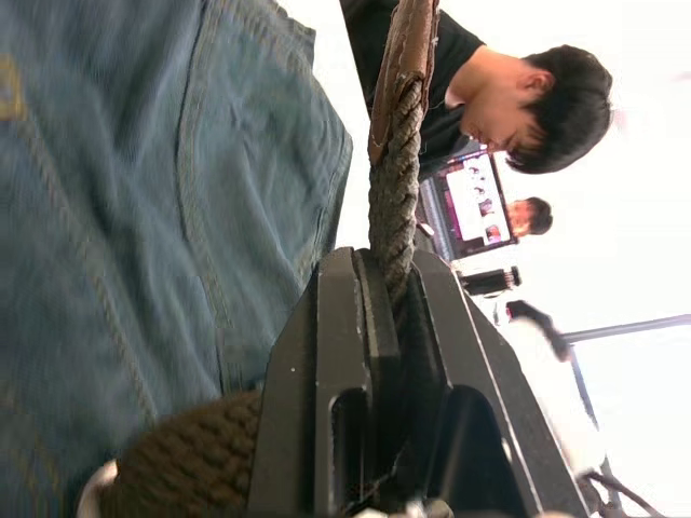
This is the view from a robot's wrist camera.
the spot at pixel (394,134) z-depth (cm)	8
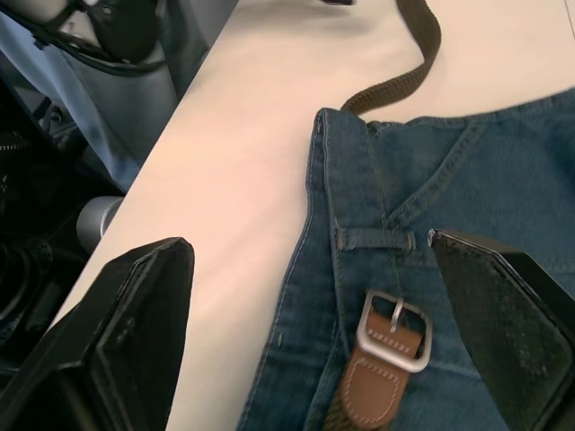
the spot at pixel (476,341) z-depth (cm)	8
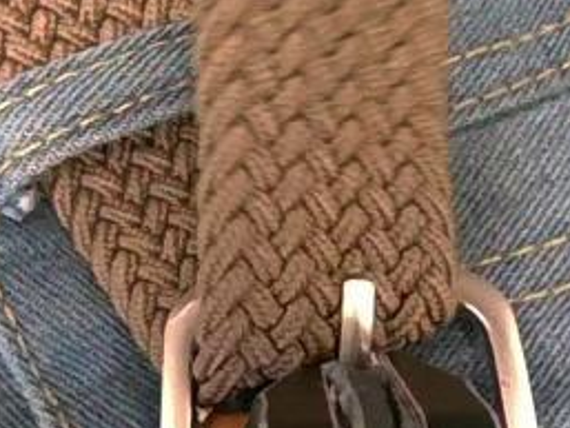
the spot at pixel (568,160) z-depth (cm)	12
